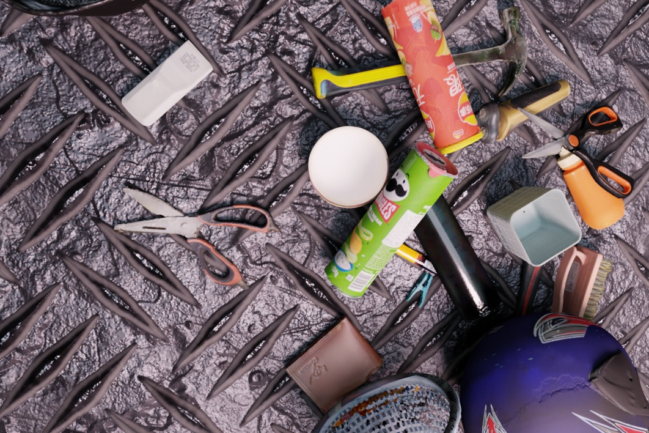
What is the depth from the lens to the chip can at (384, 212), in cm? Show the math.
Edge pixels: (441, 153), (336, 286)
Real span across the view ≈ 23.6 cm
Span in pixels = √((441 - 336)² + (286 - 153)²) = 169 px
Focal length ≈ 560 px
Depth = focal length · real span / span in pixels = 560 · 23.6 / 169 = 78.2 cm
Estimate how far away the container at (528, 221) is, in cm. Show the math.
Edge pixels: (502, 245), (569, 205)
Real span across the view ≈ 11.7 cm
Span in pixels = √((569 - 502)² + (245 - 205)²) = 78 px
Depth = focal length · real span / span in pixels = 560 · 11.7 / 78 = 84.0 cm
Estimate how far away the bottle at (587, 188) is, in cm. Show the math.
Edge pixels: (557, 159), (619, 219)
Real span across the view ≈ 13.8 cm
Span in pixels = √((619 - 557)² + (219 - 159)²) = 86 px
Depth = focal length · real span / span in pixels = 560 · 13.8 / 86 = 89.9 cm
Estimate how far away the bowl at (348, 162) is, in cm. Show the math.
Edge pixels: (348, 125), (348, 208)
Real span across the view ≈ 11.8 cm
Span in pixels = 208 - 125 = 83 px
Depth = focal length · real span / span in pixels = 560 · 11.8 / 83 = 79.6 cm
